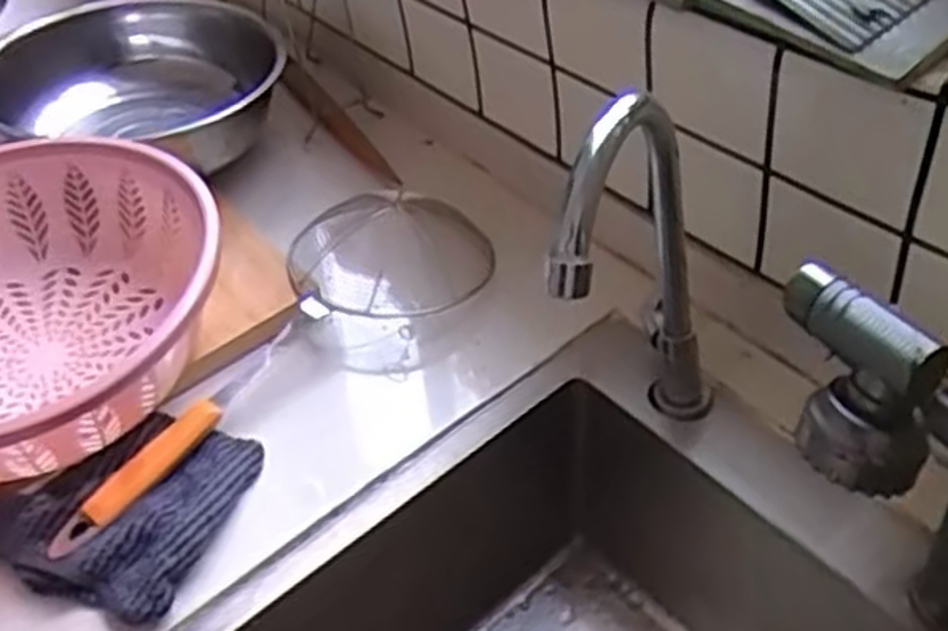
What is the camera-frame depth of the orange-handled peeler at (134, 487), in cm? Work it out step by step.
Opposite edges: (47, 555), (220, 404)
Real size across the view: about 15.5 cm
Size in pixels = sqrt((220 - 47)^2 + (555 - 404)^2) = 230 px
Focal length: about 1020 px
Depth = focal length * real size / size in pixels = 1020 * 15.5 / 230 = 68.7 cm
